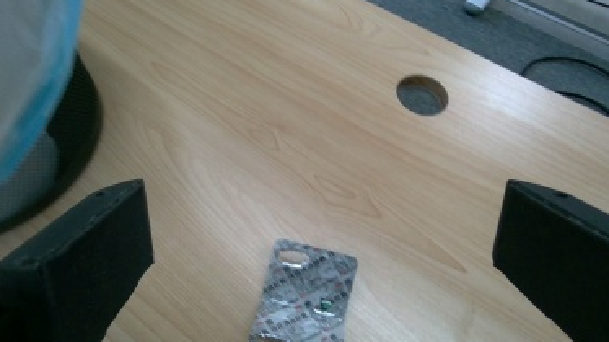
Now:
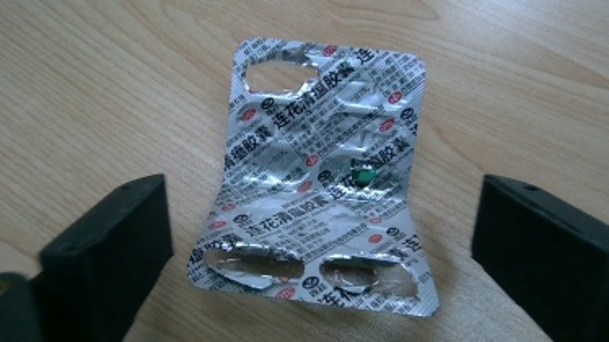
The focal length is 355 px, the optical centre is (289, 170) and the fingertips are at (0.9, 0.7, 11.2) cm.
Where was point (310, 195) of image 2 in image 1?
[300, 312]
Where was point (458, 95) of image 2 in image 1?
[382, 265]
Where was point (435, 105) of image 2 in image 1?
[369, 269]
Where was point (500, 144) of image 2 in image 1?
[396, 294]
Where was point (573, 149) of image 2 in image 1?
[433, 302]
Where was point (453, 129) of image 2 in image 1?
[375, 284]
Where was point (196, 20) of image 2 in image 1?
[255, 204]
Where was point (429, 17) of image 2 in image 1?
[375, 215]
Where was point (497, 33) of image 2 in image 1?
[409, 230]
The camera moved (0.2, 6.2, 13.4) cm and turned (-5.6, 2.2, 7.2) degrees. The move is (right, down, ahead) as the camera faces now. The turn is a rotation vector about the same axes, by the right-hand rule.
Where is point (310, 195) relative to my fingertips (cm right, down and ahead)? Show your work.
Same point in image 1: (300, 312)
Lens distortion: small
With the camera's turn undone = (300, 312) rotated by (5.6, -2.2, -7.2) degrees = (301, 272)
Parallax in y = 272 - 195 = 77 px
Pixels from centre = 272 - 170 = 102 px
Depth = (focal length * move down - pixels from centre * move ahead) / parallax = (355 * 6.2 - 102 * 13.4) / 77 = (2201 - 1366.8) / 77 = 834.2 / 77 = 10.8 cm
Right of the camera = (x - centre x) * depth / focal length = (310 - 289) * 10.8 / 355 = 0.6 cm
Down from the camera = (y - centre y) * depth / focal length = (195 - 170) * 10.8 / 355 = 0.8 cm
From the fingertips = (right, down, depth) - fingertips = (0.6, 0.8, 10.8) - (0.9, 0.7, 11.2) = (-0.3, 0.1, -0.4) cm
Between the fingers? yes
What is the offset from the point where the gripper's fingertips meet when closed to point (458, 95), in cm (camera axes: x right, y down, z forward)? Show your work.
Same point in image 1: (382, 265)
Lens distortion: small
With the camera's turn undone = (382, 265) rotated by (5.6, -2.2, -7.2) degrees = (375, 217)
Parallax in y = 217 - 95 = 122 px
Pixels from centre = 217 - 170 = 47 px
Depth = (focal length * move down - pixels from centre * move ahead) / parallax = (355 * 6.2 - 47 * 13.4) / 122 = (2201 - 629.8) / 122 = 1571.2 / 122 = 12.9 cm
Right of the camera = (x - centre x) * depth / focal length = (458 - 289) * 12.9 / 355 = 6.1 cm
Down from the camera = (y - centre y) * depth / focal length = (95 - 170) * 12.9 / 355 = -2.7 cm
From the fingertips = (right, down, depth) - fingertips = (6.1, -2.7, 12.9) - (0.9, 0.7, 11.2) = (5.2, -3.4, 1.7) cm
Between the fingers? no
